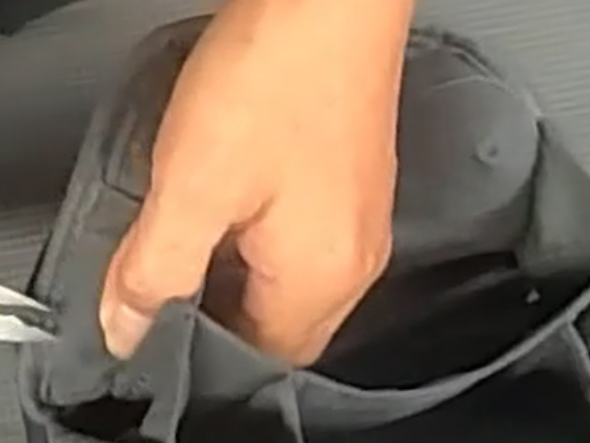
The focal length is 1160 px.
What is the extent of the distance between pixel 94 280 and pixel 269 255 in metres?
0.046

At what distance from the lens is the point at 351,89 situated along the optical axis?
251mm

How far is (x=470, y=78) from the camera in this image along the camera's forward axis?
32.5 centimetres

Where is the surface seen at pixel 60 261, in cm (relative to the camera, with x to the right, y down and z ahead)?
(-5.6, 1.0, 27.3)

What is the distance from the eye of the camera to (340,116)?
250 mm

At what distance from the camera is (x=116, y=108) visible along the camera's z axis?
0.276 metres

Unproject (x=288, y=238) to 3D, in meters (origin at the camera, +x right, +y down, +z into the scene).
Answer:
(-0.002, 0.004, 0.252)

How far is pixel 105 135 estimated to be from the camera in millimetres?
273

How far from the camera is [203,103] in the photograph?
0.796 feet

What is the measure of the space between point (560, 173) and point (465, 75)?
0.037 meters

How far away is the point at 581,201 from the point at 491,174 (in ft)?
0.082

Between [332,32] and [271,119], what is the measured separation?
0.023 m

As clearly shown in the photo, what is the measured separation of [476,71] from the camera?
327 mm

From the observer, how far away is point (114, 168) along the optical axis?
0.272 meters

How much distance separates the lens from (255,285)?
0.870ft

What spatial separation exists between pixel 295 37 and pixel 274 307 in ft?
0.200

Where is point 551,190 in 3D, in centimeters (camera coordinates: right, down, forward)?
(6.9, -0.8, 32.2)
